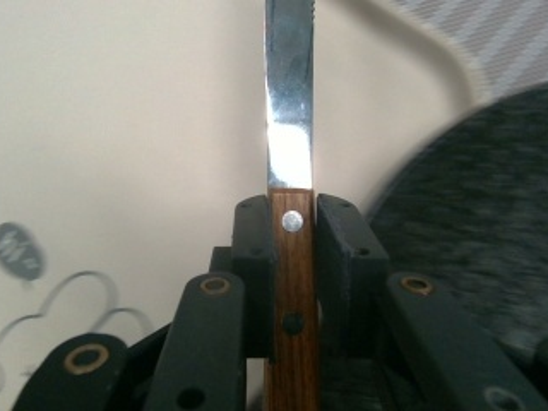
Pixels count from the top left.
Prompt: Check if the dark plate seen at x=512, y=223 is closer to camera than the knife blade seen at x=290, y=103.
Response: No.

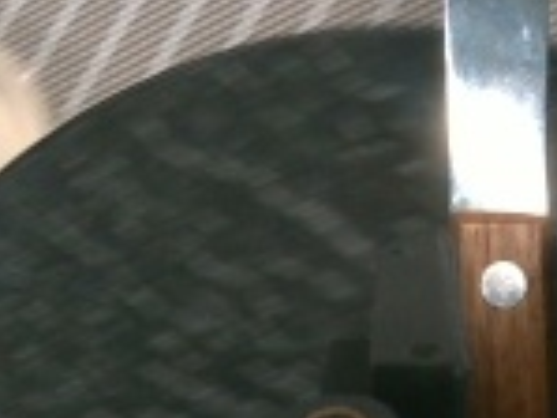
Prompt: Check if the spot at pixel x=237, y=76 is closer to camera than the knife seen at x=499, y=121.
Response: No.

